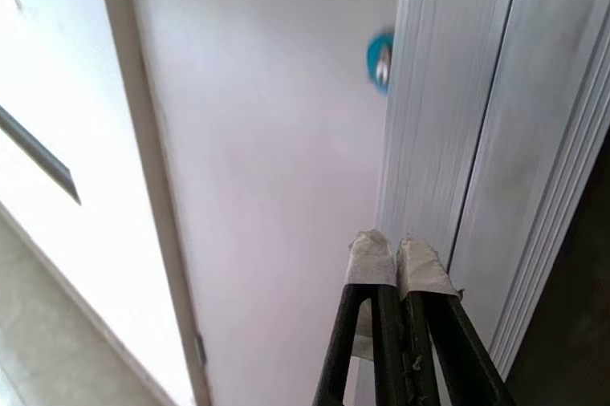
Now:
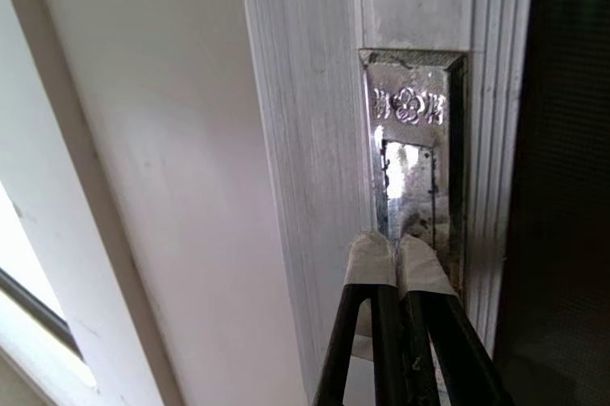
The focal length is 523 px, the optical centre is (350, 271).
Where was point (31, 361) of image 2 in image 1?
[22, 204]
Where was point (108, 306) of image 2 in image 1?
[110, 116]
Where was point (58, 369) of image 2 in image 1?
[46, 213]
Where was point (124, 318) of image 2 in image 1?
[126, 131]
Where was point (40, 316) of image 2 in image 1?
[34, 152]
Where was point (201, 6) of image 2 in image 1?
out of view
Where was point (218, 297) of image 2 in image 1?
[236, 94]
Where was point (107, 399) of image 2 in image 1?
[98, 238]
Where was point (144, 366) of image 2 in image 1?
[141, 190]
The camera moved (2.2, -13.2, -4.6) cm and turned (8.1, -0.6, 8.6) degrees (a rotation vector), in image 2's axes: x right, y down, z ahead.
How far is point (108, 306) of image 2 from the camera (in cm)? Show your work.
Match in image 1: (110, 116)
Lens distortion: small
Corrected for the turn = (110, 116) rotated by (-8.1, 0.6, -8.6) degrees = (108, 230)
Shift in y = 230 - 306 = -76 px
Pixels from centre = 230 - 271 = -41 px
Depth = (focal length * move down - pixels from centre * move ahead) / shift = (523 * (-13.2) - (-41) * (-4.6)) / (-76) = (-6903.6 - 188.6) / (-76) = -7092.2 / (-76) = 93.3 cm
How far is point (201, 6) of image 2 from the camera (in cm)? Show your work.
Match in image 1: out of view, so can't triangulate
Depth by eye ~ 43.9 cm
